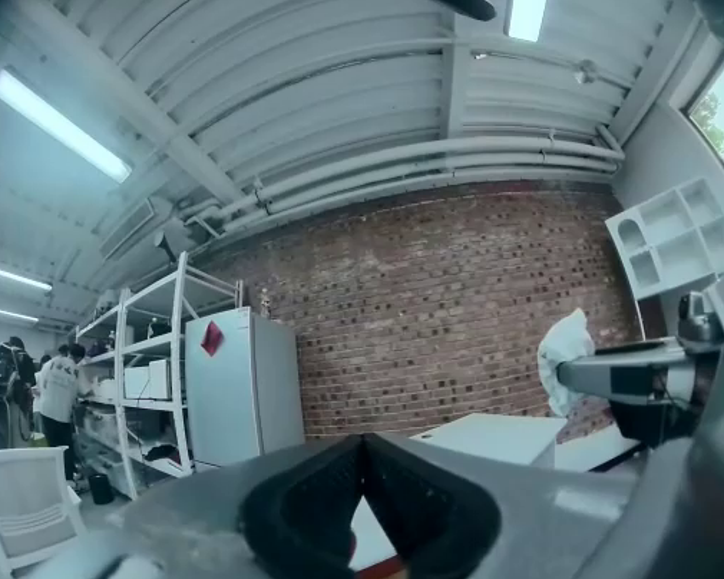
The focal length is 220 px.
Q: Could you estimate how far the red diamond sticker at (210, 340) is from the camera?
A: 3.2 feet
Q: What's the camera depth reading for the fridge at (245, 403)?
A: 2.8 feet
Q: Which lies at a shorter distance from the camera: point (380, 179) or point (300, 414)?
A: Point (300, 414)
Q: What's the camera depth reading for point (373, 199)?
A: 5.8 feet
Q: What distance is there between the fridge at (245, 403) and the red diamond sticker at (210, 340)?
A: 1.3 feet
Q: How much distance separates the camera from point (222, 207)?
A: 5.5 feet
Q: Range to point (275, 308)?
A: 5.4 feet
